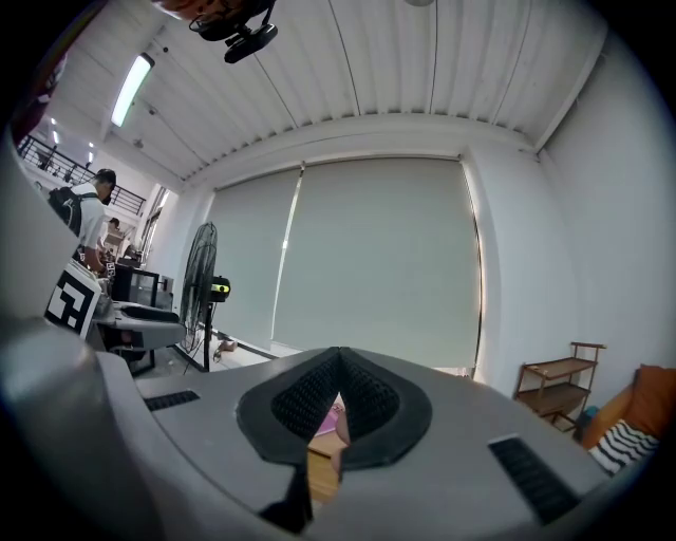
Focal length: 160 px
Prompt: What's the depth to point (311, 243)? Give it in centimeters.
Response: 143.0 cm

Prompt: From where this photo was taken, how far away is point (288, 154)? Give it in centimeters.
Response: 159.3 cm

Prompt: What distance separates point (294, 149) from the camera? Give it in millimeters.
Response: 1539 mm

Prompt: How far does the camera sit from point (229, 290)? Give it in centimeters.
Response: 86.0 cm

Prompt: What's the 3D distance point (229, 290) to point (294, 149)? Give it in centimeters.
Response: 168.2 cm

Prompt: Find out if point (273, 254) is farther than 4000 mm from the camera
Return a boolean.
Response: false

